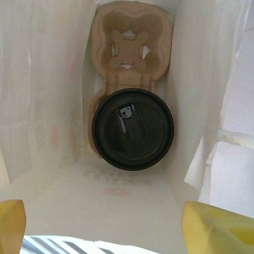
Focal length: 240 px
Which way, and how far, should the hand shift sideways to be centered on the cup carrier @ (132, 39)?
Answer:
Right: 4.4 centimeters.
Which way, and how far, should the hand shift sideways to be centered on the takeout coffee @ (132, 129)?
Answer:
Right: 3.0 centimeters.
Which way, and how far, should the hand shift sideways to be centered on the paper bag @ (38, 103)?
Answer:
Left: 5.3 centimeters.
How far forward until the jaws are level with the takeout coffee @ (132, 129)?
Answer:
Roughly 14.4 centimeters.
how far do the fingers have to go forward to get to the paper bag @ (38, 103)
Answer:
Roughly 11.1 centimeters.
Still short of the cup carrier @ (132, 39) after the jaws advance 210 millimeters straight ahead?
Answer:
Yes.
